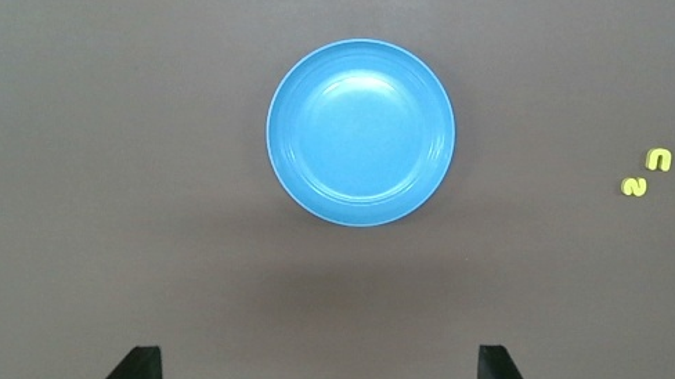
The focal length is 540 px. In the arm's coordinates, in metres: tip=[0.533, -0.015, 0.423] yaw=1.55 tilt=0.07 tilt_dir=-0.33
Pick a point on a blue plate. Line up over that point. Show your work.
Blue plate: at (358, 127)
Spot straight below the gripper: (355, 151)
Offset right in the picture ≈ 0.004 m
Offset up in the picture ≈ 0.025 m
Picture right, in the arm's axes = (cos(yaw), sin(yaw)) = (cos(1.55), sin(1.55)) = (0.021, 1.000)
Picture up, in the arm's axes = (-sin(yaw), cos(yaw)) = (-1.000, 0.021)
Move = offset right * picture right + offset up * picture up = 0.004 * (0.021, 1.000) + 0.025 * (-1.000, 0.021) = (-0.025, 0.005) m
Goal = tip + move = (0.533, -0.015) + (-0.025, 0.005) = (0.508, -0.010) m
Length of the move = sqrt((-0.025)^2 + 0.005^2) = 0.025 m
Lined up already (within 0.02 m)? 0.025 >= 0.02, so no
